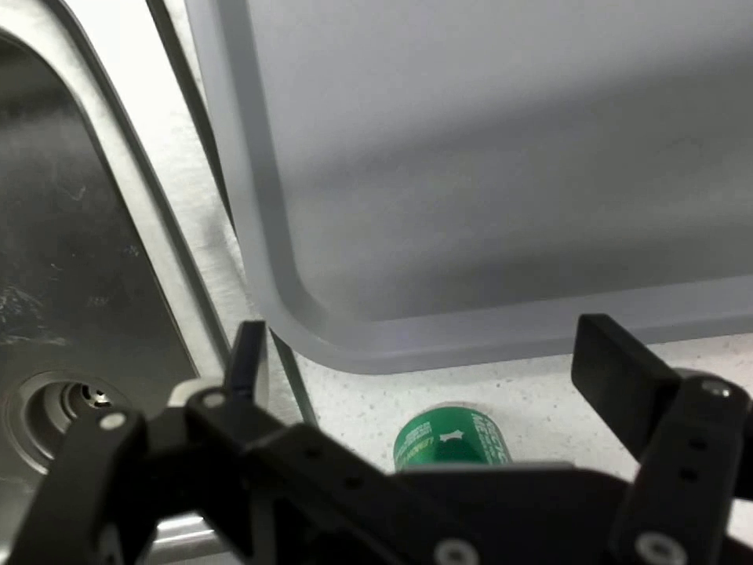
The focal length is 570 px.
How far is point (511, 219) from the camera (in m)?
0.251
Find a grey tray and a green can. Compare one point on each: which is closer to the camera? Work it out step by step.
Grey tray: at (512, 165), depth ~ 24.2 cm
Green can: at (452, 434), depth ~ 26.9 cm
Compare the depths: 24.2 < 26.9
Closer to the camera: grey tray
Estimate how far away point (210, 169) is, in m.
0.245
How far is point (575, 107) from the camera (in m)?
0.231
